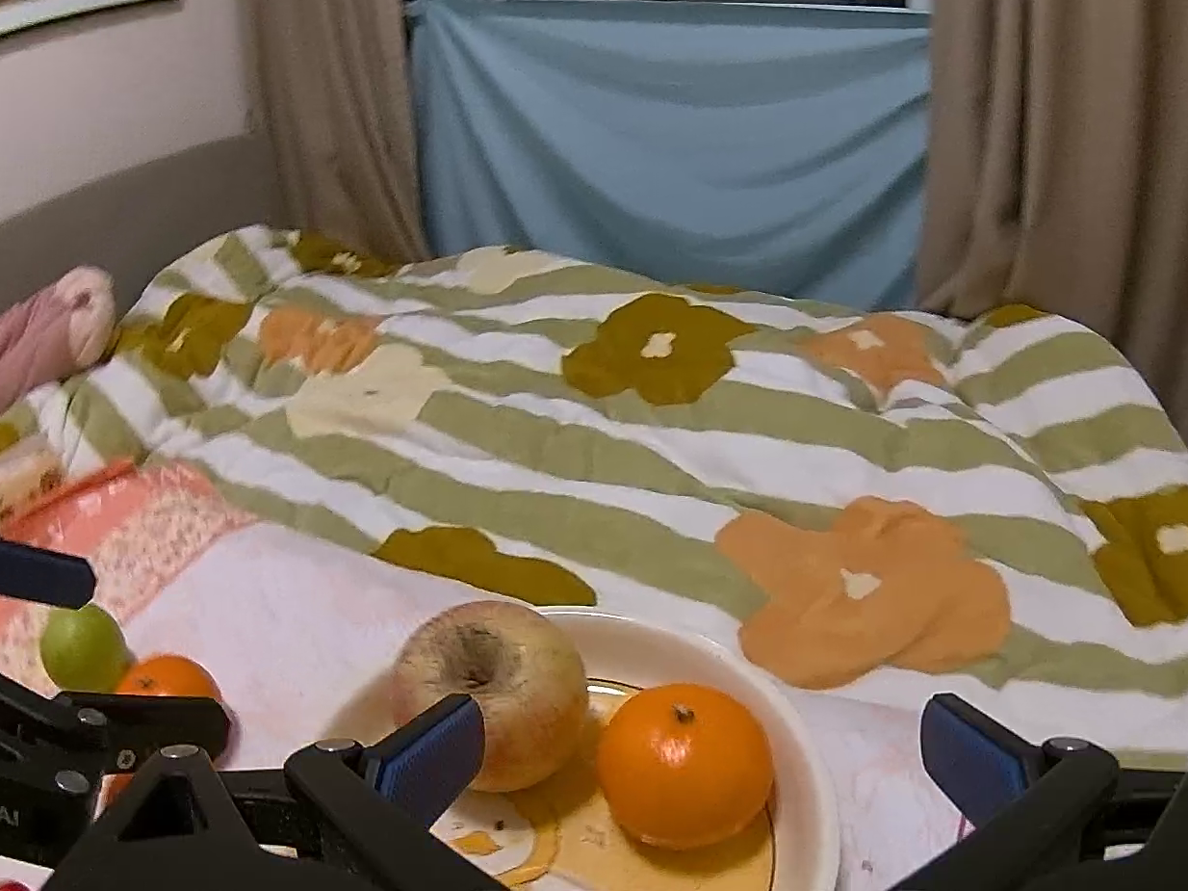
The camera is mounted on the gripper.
Q: Starting your eye at the plated orange at <685, 766> in the image and moving it to the apple at <495, 692>, does your gaze move left or right? Format: JSON
A: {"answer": "left"}
Q: Suppose this picture is shown in a mirrored, selfie-style preview. Does the plated orange at <685, 766> appear on the right or left side of the apple at <495, 692>? Format: JSON
A: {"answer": "left"}
